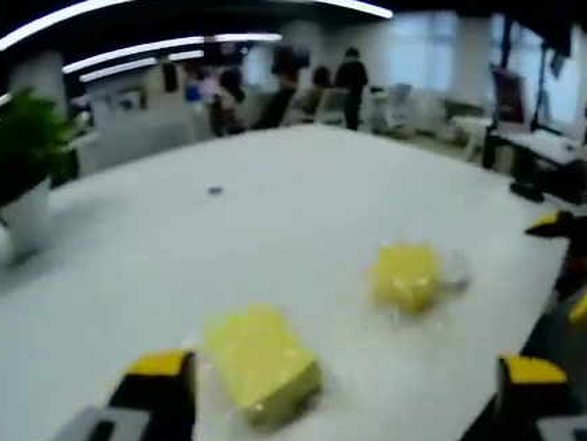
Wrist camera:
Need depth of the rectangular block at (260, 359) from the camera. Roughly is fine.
19 cm
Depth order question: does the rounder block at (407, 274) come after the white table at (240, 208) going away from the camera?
no
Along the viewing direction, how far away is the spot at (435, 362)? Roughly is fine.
21 cm
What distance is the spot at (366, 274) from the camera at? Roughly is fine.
34 cm
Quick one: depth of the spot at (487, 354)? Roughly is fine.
21 cm
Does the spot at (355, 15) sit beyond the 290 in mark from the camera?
no
